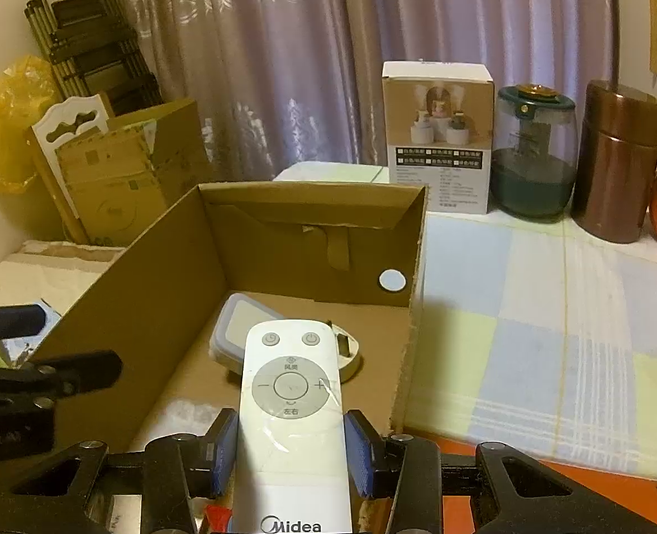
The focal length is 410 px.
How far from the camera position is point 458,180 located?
508mm

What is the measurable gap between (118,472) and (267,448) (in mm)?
59

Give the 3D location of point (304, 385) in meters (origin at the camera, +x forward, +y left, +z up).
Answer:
(0.146, 0.008, -0.042)

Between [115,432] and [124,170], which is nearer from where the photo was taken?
[115,432]

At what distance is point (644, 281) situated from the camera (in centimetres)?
39.2

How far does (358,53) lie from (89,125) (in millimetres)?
945

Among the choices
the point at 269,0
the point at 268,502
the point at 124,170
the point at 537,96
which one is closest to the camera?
the point at 268,502

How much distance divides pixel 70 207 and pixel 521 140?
4.188 feet

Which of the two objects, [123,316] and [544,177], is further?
[544,177]

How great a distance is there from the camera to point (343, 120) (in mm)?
1510

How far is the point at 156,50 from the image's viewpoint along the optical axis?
61.63 inches

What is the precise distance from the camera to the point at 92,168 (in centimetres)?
105.3

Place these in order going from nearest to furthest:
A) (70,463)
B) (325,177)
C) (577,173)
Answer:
(70,463) → (577,173) → (325,177)

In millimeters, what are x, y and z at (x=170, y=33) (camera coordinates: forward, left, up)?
(1497, 637, 1021)

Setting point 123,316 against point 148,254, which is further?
point 148,254

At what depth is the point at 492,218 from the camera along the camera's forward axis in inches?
20.37

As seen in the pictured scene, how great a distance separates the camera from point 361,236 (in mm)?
359

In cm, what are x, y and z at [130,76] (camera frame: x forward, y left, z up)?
(158.3, 85.1, 88.4)

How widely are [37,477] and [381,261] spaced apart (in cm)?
32.9

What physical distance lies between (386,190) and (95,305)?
0.236 m

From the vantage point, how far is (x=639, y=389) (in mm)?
283

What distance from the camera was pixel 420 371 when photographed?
33.5cm

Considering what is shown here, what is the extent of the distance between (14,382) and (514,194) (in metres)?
0.539
